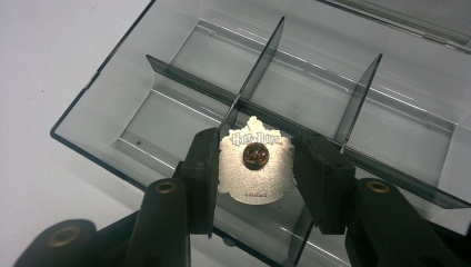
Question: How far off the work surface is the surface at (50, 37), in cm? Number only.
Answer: 0.0

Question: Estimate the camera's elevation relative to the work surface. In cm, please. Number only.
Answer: 14.0

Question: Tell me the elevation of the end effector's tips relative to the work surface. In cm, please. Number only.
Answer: 3.1

